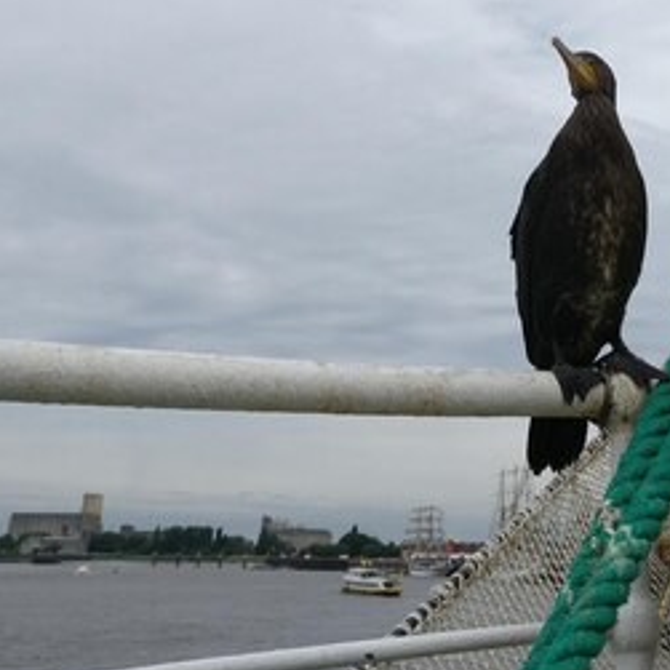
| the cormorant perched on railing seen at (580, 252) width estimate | 0.22 meters |
